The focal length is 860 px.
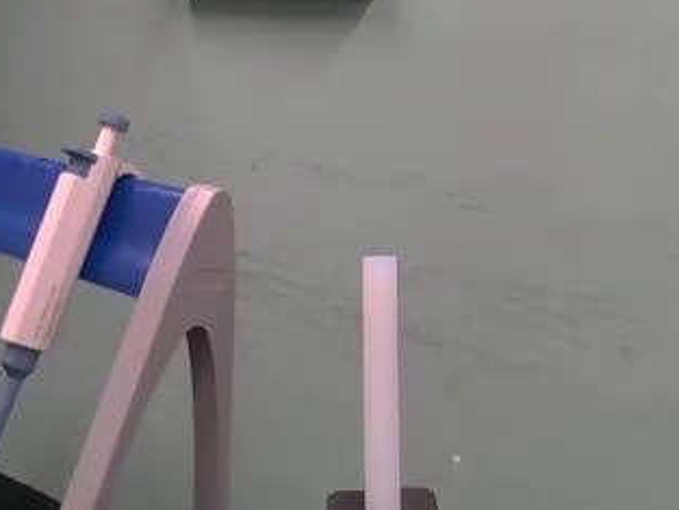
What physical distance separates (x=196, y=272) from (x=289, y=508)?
47.8cm

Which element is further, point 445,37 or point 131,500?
point 131,500

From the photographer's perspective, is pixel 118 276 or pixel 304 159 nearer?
pixel 118 276

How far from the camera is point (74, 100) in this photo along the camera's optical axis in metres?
1.061

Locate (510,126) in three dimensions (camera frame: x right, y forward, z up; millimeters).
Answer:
(156, 774, 117)

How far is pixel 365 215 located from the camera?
84.8 centimetres

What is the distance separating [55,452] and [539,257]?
656 millimetres

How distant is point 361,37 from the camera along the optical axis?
33.62 inches

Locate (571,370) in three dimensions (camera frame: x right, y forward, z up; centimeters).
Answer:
(20.0, 74.5, -9.8)

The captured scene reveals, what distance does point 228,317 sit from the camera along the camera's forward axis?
51.5cm

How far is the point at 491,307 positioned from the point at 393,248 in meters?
0.112

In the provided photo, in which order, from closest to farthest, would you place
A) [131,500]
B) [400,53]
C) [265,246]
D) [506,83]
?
[506,83]
[400,53]
[265,246]
[131,500]

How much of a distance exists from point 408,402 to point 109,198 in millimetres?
409

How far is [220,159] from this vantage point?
943mm

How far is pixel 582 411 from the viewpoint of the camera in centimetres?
73.9

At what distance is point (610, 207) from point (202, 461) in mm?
405

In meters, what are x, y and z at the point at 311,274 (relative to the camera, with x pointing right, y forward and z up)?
(-0.029, 0.880, -0.019)

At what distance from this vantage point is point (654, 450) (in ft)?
2.329

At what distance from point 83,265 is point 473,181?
404 mm

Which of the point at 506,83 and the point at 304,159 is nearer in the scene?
the point at 506,83

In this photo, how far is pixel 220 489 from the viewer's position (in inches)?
21.44

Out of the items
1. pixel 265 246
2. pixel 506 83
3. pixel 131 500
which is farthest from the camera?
pixel 131 500

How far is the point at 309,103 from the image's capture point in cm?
88.5
